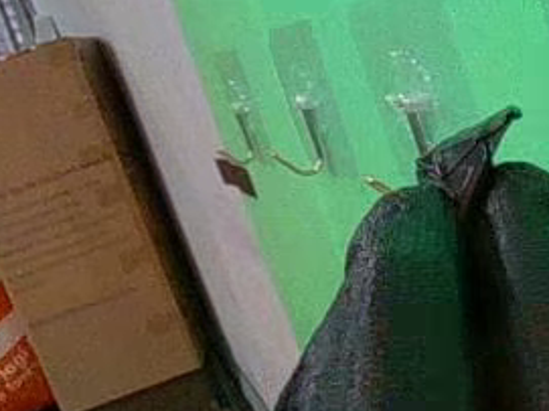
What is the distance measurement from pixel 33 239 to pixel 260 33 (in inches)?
26.86

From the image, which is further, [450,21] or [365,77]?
[365,77]

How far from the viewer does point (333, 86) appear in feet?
0.83

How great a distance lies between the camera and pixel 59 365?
0.96 m

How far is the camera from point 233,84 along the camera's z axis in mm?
382

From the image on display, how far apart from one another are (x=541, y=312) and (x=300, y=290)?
37.6 cm

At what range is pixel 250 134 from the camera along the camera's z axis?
1.288 ft

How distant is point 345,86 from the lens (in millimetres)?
242

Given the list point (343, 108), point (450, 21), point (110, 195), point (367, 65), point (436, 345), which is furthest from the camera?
point (110, 195)

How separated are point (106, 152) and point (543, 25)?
0.81 metres

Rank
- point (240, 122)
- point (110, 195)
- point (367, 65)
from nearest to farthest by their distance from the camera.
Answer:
point (367, 65) → point (240, 122) → point (110, 195)

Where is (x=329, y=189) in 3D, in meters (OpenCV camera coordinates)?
(0.020, -0.006, 0.302)

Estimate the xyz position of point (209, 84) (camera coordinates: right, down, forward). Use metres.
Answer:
(-0.036, -0.070, 0.470)

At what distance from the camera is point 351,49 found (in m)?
0.23

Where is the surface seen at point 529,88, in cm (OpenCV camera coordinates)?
(4.7, -2.2, 14.6)

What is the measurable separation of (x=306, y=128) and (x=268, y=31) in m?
0.04

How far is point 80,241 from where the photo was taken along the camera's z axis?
3.065 feet

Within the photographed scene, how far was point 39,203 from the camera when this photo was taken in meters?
0.93

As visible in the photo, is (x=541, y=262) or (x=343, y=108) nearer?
(x=541, y=262)

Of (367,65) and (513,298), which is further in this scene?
(367,65)

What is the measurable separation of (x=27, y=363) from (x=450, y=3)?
0.89 meters

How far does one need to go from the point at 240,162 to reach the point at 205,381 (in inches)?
20.35

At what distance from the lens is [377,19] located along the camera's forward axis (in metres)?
0.20
